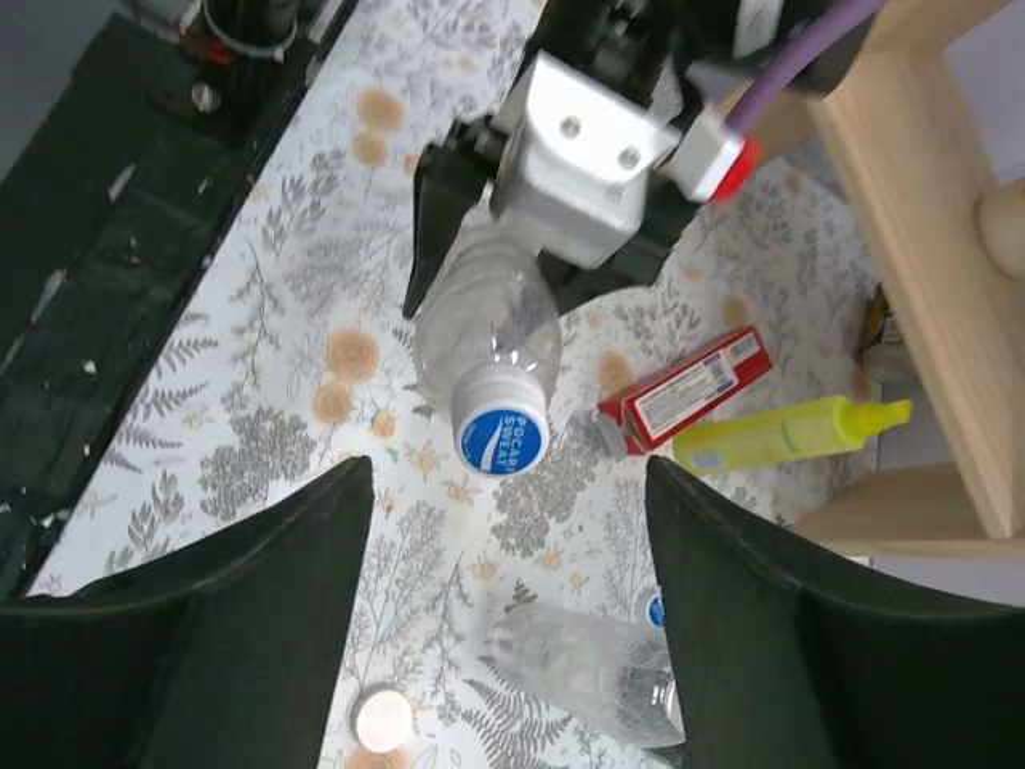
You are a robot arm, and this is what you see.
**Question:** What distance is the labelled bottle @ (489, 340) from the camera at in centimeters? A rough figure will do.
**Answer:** 22 centimeters

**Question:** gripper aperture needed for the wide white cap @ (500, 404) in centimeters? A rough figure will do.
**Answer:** 3 centimeters

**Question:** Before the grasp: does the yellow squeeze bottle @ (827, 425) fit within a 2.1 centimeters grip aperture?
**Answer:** Nope

